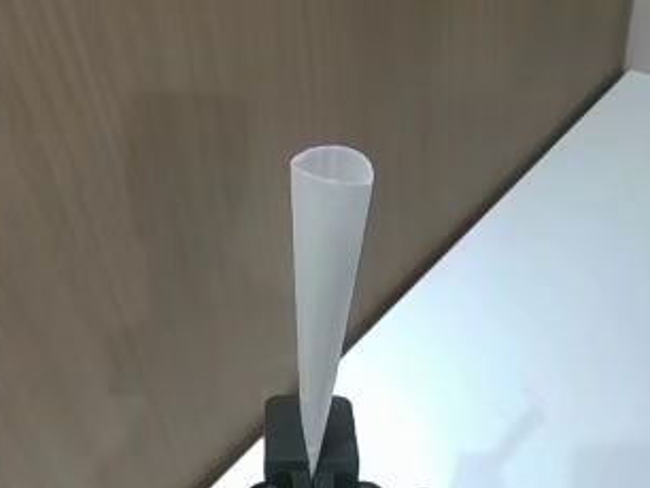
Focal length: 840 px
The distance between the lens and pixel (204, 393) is 41.1 cm.
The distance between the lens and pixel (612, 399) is 46.2 cm.
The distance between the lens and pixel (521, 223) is 57.3 cm.
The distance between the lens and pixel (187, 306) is 37.5 cm.
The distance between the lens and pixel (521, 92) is 56.1 cm.
